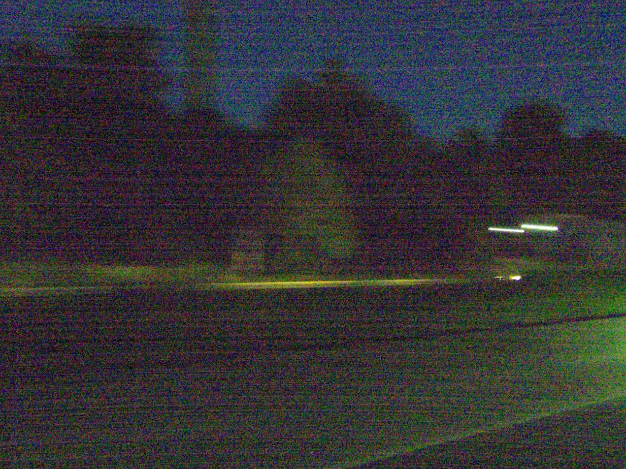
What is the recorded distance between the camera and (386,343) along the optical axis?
398 cm

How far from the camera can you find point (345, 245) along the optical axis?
30.1 m

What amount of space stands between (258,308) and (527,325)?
300 cm

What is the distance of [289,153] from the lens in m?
30.9

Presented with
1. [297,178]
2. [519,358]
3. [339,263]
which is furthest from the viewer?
[339,263]

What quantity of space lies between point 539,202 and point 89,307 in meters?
55.5

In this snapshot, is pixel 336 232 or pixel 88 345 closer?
pixel 88 345

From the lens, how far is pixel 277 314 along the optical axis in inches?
144

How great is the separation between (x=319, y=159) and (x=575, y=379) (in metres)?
26.2

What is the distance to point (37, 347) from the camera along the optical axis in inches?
132

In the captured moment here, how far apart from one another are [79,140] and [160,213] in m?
6.97

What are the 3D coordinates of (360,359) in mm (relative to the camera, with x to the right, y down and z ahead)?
(359, 908, 3664)

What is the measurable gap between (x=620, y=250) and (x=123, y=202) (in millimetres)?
28921

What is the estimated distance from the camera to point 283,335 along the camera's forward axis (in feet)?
11.9

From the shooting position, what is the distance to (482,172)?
42919 millimetres

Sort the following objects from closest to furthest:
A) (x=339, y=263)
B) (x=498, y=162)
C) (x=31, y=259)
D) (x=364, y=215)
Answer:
(x=31, y=259), (x=339, y=263), (x=364, y=215), (x=498, y=162)

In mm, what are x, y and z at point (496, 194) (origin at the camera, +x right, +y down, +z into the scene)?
(16031, -3358, 43305)

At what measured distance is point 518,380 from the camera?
4.60m

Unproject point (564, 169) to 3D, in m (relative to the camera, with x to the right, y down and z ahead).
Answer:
(25.90, -6.47, 51.28)

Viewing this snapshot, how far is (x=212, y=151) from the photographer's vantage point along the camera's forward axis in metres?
29.7

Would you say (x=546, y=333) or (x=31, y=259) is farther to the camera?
(x=31, y=259)

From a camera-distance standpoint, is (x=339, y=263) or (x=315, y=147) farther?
(x=339, y=263)

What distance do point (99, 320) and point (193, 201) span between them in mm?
26021
